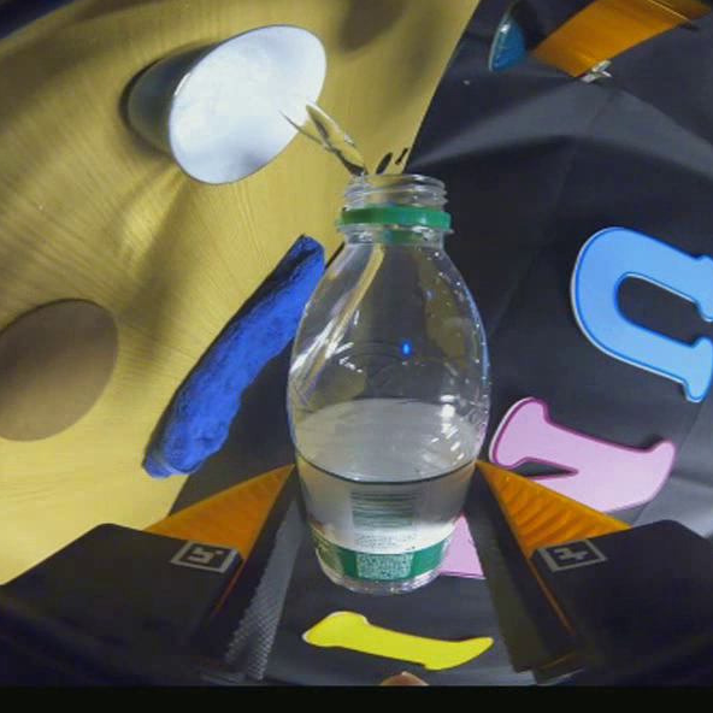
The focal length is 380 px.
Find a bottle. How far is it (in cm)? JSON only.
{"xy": [390, 355], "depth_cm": 9.8}
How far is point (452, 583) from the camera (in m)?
0.434
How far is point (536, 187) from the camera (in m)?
0.454
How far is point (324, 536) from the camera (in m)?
0.120
